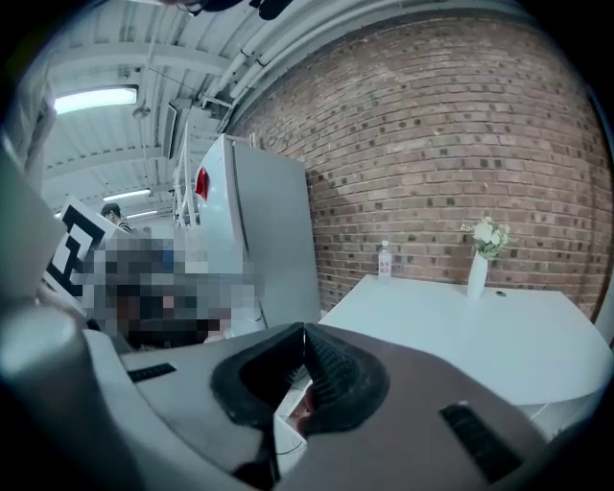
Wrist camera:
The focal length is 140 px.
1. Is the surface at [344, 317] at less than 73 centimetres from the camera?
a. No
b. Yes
b. Yes
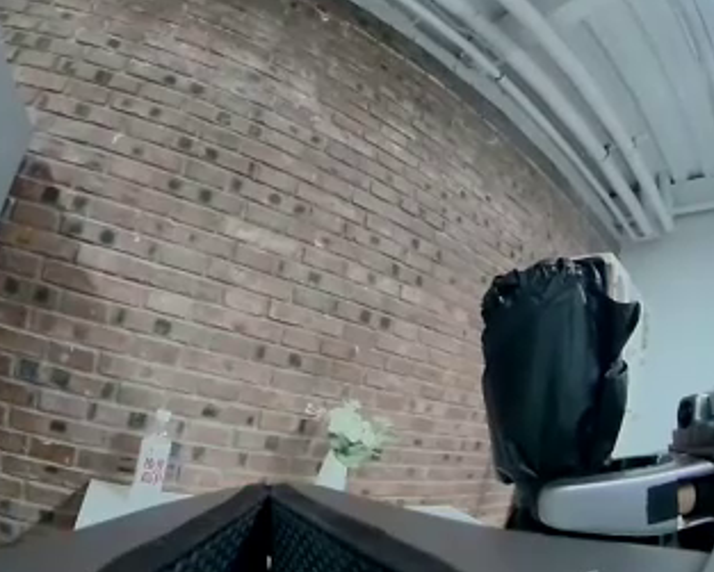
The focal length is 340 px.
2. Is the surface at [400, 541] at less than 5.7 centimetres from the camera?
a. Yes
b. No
b. No
